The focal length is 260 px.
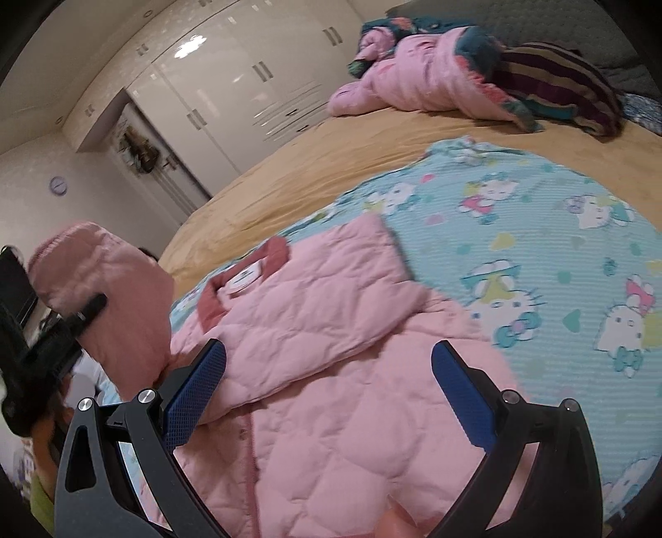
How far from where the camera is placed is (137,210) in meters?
2.50

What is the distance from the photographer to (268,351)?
0.913ft

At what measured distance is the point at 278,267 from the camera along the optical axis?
1.417 feet

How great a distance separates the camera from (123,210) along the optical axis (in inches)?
88.99

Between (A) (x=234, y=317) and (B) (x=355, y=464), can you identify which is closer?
(B) (x=355, y=464)

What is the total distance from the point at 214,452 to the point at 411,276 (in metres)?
0.35

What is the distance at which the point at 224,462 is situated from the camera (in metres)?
0.23

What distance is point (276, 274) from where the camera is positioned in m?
0.37

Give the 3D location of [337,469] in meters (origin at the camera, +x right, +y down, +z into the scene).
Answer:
(0.008, 0.169, 0.169)

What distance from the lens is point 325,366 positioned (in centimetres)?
25.0

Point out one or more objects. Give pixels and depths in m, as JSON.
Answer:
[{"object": "darker pink collar", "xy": [278, 254], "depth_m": 0.454}, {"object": "blue cartoon-cat blanket", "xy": [538, 248], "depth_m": 0.230}, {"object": "pink quilted jacket", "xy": [331, 435], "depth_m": 0.198}]

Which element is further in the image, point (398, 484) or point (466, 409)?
point (398, 484)

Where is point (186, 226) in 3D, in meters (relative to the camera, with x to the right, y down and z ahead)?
(-0.914, -0.292, 1.431)

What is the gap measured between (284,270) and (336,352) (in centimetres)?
15.5

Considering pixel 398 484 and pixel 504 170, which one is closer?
pixel 398 484

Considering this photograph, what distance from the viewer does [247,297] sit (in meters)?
0.36

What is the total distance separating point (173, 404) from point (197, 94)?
2.77 meters

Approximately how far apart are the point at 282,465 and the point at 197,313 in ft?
1.24
